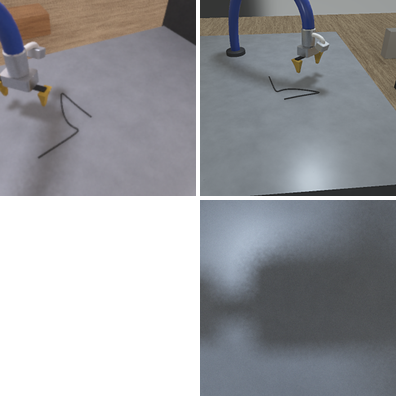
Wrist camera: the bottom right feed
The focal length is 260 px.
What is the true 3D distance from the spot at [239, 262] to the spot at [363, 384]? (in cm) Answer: about 10.2 centimetres
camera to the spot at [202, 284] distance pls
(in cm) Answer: about 14.0 centimetres
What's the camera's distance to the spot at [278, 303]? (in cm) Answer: about 14.3 centimetres
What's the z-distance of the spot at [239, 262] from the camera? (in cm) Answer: about 13.6 centimetres
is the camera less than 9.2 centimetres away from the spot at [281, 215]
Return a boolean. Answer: false
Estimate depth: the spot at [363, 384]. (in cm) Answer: about 16.0 centimetres
